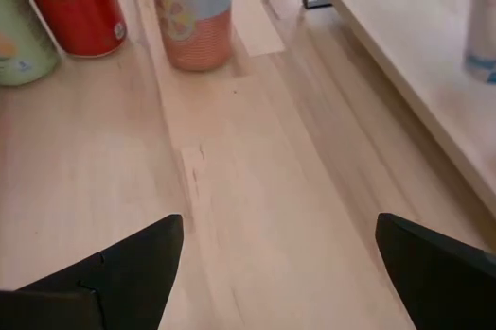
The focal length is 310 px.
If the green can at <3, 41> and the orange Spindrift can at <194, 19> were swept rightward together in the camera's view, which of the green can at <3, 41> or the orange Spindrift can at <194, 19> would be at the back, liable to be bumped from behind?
The green can
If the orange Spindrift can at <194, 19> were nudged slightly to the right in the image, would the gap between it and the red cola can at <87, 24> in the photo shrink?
No
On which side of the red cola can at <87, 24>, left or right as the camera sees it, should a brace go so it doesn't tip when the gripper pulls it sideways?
Right
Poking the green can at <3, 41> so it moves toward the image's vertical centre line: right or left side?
Left
